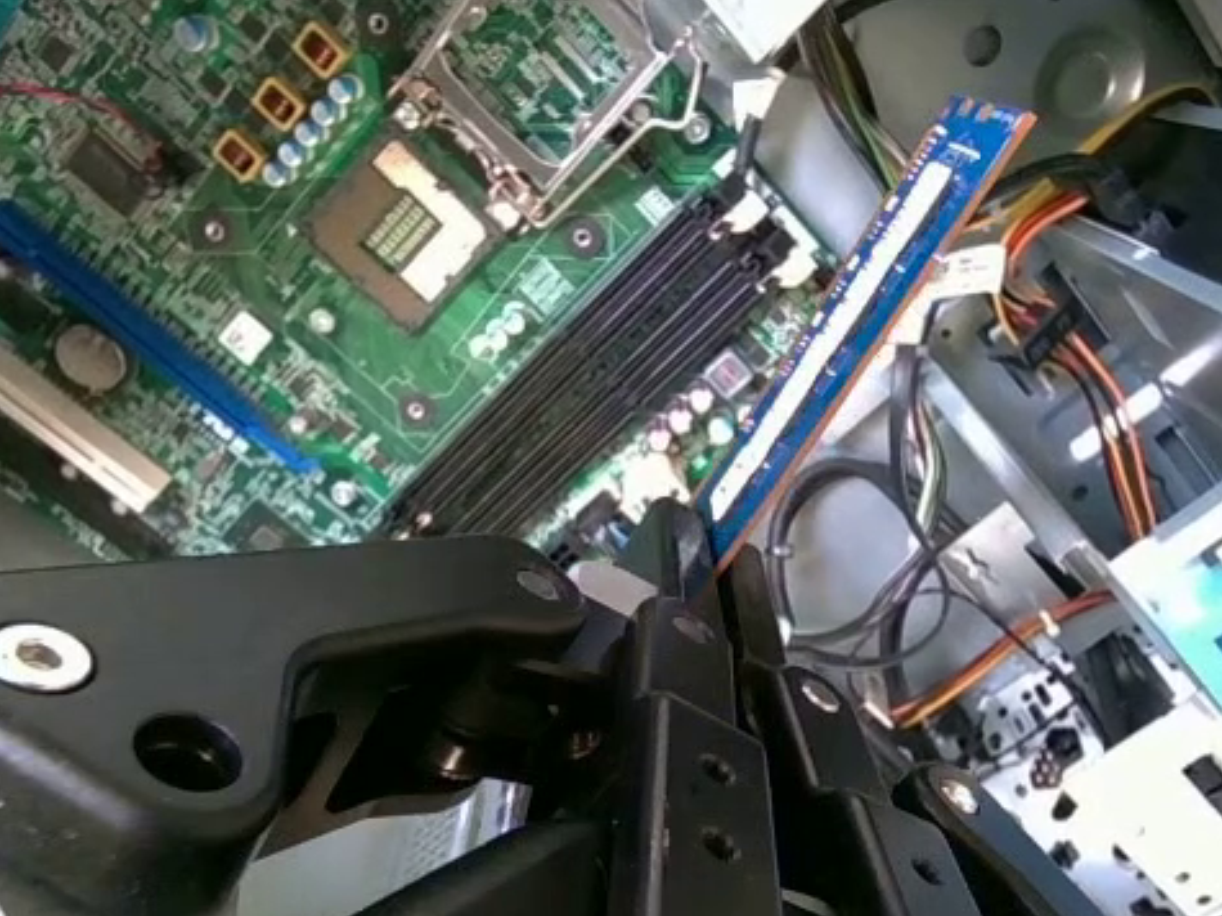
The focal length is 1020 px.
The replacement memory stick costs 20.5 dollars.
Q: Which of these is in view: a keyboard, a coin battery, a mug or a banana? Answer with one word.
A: Battery
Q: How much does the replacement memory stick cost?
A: The replacement memory stick costs 20.5 dollars.
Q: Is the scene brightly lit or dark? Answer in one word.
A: Bright
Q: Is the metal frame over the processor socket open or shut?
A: It is open
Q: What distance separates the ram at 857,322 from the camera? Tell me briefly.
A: Around 14.7 centimeters.
